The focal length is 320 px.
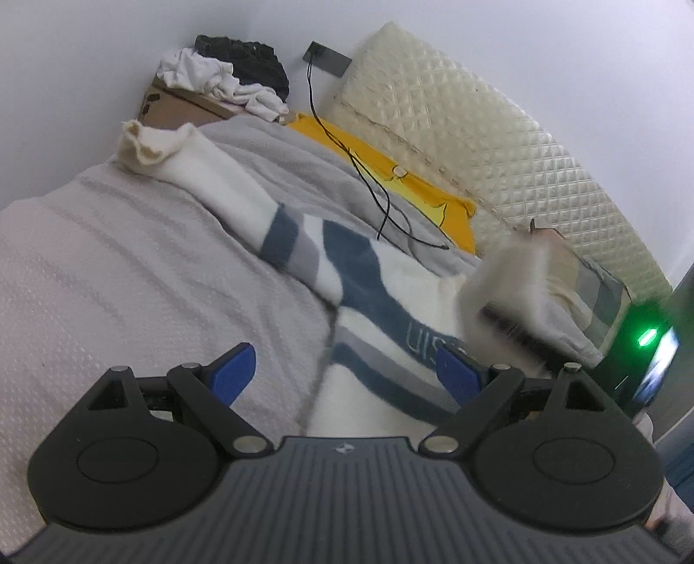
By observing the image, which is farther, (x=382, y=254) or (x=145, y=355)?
(x=382, y=254)

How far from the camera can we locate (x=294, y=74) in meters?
1.04

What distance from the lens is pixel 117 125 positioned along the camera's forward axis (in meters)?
0.69

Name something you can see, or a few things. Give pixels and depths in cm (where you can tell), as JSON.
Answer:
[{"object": "yellow cloth", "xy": [390, 182]}, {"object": "black cable", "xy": [369, 191]}, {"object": "large cream sweater", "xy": [377, 303], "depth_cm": 40.1}, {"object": "quilted cream headboard", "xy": [477, 152], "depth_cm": 98.7}, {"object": "grey bed", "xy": [108, 277], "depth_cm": 22.5}, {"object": "plaid pillow", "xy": [594, 303], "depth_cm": 98.0}]

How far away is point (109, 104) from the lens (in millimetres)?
611

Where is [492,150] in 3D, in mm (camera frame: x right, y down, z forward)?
(495, -415, 978)

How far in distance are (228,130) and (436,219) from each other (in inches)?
20.90

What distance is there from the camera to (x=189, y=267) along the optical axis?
0.946 ft

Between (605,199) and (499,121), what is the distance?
0.54 m

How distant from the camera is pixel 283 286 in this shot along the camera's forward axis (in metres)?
0.35

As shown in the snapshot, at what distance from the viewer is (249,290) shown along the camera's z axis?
315 millimetres

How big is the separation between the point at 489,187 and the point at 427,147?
0.853ft

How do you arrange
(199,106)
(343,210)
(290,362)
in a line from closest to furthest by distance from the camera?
1. (290,362)
2. (343,210)
3. (199,106)

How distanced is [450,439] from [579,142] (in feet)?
4.38

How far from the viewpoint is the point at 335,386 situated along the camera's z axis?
266mm

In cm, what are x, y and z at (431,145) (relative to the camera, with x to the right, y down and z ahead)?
(27.7, -42.0, 99.7)

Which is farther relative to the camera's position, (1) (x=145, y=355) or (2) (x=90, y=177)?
(2) (x=90, y=177)

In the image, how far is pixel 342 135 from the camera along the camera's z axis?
0.90 m
